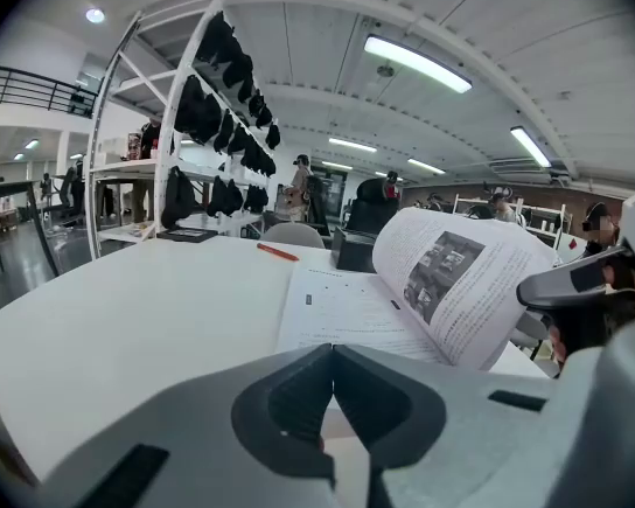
Operator: So which is further, pixel x=396, y=147 or pixel x=379, y=349? Answer in a sentence.
Robot: Pixel x=396, y=147 is the farther one.
Operator: which one closer to camera, pixel x=260, y=123 or pixel x=264, y=290? Answer in a sentence.
Robot: That's pixel x=264, y=290.
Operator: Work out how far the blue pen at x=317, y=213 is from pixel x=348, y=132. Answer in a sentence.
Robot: I can't answer that: there isn't a blue pen in the photo.
Operator: If you measured straight from pixel x=389, y=411 to the red pen at x=276, y=251 with a ruler, what would you get? Answer in a sentence.
Robot: They're about 406 mm apart.
